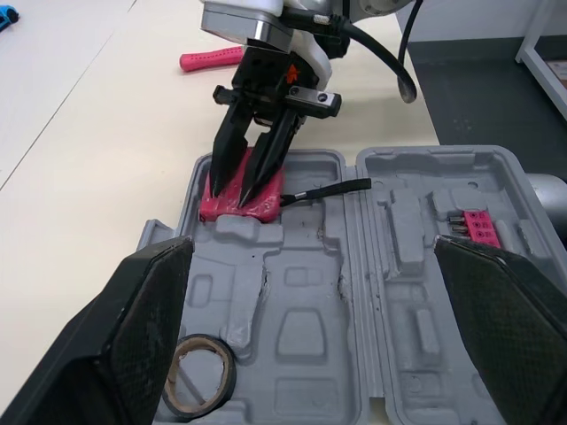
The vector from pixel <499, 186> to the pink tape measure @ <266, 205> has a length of 168 millimetres.
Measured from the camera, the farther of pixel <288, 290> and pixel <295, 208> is pixel <295, 208>.
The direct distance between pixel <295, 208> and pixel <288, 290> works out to 65 millimetres.
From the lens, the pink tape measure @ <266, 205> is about 249 millimetres away.
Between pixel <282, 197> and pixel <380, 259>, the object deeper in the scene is pixel <282, 197>.
